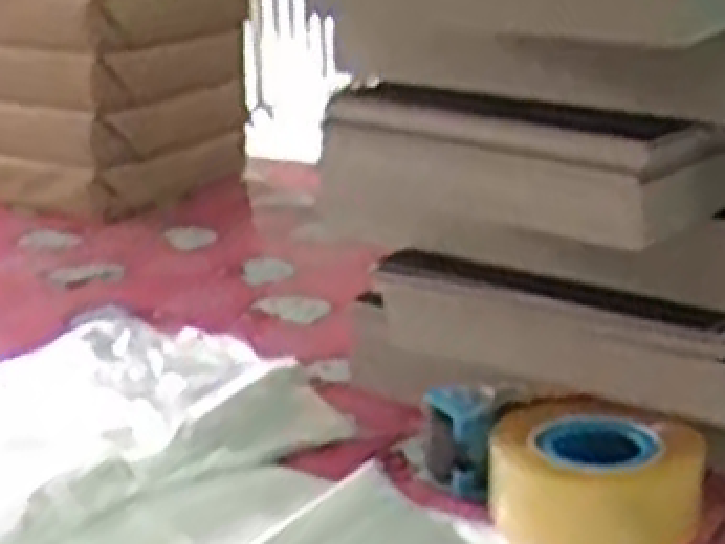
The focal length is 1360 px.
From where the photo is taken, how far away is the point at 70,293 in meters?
1.279

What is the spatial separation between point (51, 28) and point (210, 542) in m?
0.796

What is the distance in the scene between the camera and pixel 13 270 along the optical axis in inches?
54.00

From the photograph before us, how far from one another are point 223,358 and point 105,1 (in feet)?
1.857

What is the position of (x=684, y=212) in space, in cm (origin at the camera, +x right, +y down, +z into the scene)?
(19.1, -3.5, 82.2)

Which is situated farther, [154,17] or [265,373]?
[154,17]

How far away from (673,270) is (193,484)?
1.078ft

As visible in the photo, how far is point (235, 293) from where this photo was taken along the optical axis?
1.199 m

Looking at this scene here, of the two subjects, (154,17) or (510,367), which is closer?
(510,367)

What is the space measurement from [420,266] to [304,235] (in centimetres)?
42.2

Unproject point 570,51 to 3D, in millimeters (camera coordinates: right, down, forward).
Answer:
(129, -136, 861)

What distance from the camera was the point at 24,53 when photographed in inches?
58.70

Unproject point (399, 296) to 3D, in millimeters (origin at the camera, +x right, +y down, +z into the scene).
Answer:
(25, 17, 952)

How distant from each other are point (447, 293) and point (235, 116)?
761 mm

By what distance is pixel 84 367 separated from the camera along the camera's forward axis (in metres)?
1.027

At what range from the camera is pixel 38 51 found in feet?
4.801

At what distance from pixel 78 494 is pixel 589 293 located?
1.152 feet

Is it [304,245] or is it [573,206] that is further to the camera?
[304,245]

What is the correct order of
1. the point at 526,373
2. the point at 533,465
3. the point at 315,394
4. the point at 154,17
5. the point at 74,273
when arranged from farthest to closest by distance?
the point at 154,17, the point at 74,273, the point at 315,394, the point at 526,373, the point at 533,465

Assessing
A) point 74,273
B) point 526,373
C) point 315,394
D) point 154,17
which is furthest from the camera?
point 154,17

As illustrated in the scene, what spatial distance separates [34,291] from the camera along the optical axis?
129.4cm

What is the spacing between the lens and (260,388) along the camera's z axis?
37.18 inches

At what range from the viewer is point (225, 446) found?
89.5cm
